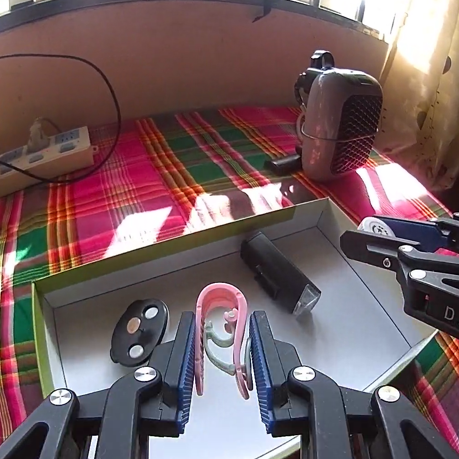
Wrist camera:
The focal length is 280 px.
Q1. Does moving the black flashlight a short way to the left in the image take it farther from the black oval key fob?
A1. No.

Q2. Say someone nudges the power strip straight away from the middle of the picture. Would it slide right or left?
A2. Left.

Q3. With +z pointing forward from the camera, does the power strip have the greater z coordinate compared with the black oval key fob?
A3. Yes.

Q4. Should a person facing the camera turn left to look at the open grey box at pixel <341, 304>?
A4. Yes.

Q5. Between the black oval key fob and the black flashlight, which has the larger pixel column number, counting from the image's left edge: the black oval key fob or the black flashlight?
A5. The black flashlight.

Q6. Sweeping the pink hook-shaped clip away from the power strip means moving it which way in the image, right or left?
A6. Right.

